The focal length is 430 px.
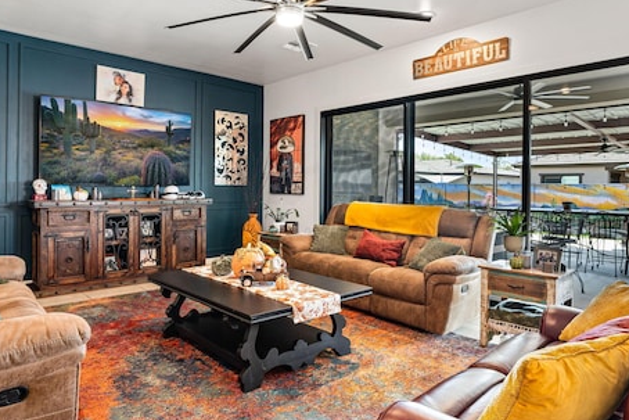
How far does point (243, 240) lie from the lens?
263 inches

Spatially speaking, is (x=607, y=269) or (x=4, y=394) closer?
(x=4, y=394)

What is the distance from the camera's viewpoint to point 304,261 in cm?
482

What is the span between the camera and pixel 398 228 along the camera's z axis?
469 centimetres

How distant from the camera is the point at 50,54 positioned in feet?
16.7

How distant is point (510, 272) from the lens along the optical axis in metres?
3.20

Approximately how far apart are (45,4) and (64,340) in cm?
361

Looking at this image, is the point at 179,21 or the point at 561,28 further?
the point at 179,21

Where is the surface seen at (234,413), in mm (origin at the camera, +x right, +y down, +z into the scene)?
(-424, 1083, 2361)

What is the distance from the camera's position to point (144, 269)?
5498mm

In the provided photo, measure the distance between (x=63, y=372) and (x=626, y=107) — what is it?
4.42 metres

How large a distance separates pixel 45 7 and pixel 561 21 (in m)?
4.78

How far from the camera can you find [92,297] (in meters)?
4.74

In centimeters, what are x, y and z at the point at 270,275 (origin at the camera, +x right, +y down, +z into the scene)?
(-33, 49, 330)

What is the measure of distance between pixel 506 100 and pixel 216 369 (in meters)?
3.68

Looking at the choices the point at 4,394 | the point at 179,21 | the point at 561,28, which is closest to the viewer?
the point at 4,394

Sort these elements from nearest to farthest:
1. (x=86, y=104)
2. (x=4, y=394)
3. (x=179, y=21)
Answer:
(x=4, y=394)
(x=179, y=21)
(x=86, y=104)

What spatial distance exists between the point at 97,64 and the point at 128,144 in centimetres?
106

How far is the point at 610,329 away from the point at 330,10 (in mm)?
2270

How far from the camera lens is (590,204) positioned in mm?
3819

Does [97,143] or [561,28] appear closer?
[561,28]

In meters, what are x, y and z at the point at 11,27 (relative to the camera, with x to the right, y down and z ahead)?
(-3.28, -1.99, 4.65)

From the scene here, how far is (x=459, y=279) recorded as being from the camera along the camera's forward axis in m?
3.47
